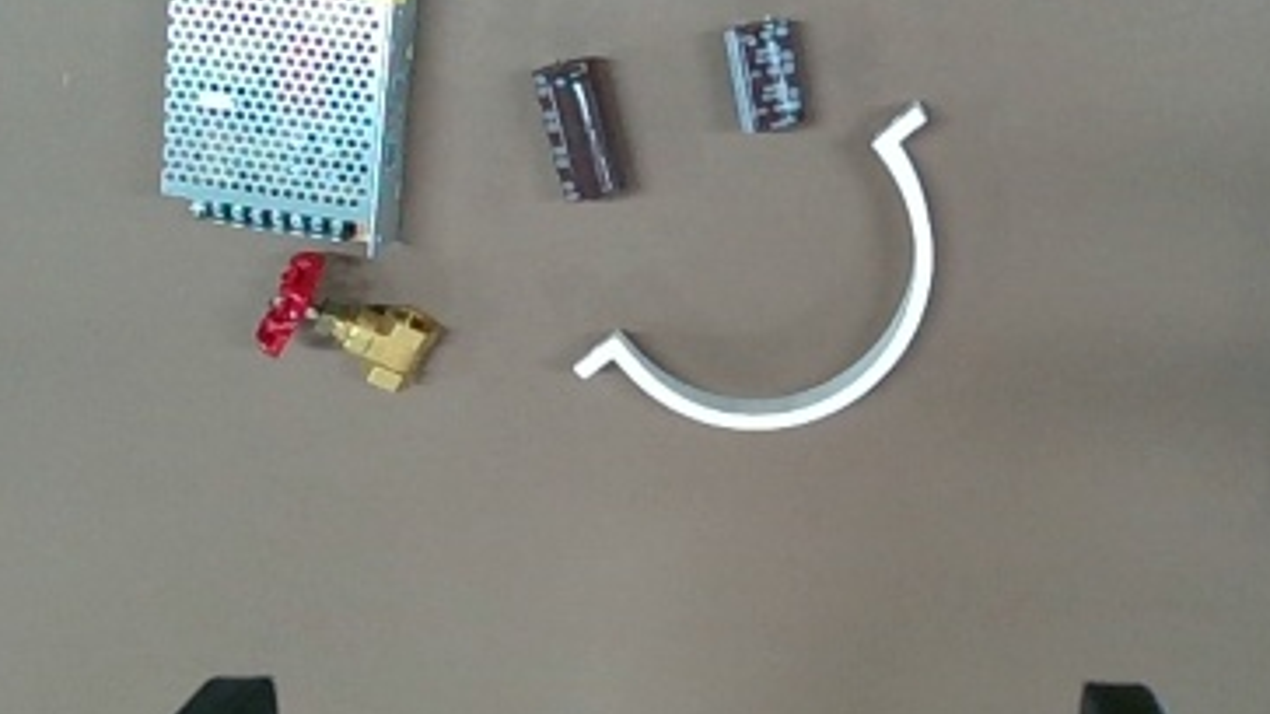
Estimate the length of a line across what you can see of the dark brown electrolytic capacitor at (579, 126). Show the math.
Actual span ≈ 6.2 cm
Edges: (565, 60), (594, 197)
Span in pixels = √((594 − 565)² + (197 − 60)²) = 140 px
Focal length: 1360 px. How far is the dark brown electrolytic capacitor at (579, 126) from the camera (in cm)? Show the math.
Depth = focal length × actual span ÷ span in pixels = 1360 × 6.2 ÷ 140 = 60.2 cm
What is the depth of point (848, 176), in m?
0.627
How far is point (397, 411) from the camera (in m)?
0.661
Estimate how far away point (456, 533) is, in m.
0.672
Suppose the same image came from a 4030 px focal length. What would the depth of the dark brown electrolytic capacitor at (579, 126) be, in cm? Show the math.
Depth = focal length × actual span ÷ span in pixels = 4030 × 6.2 ÷ 140 = 178.5 cm
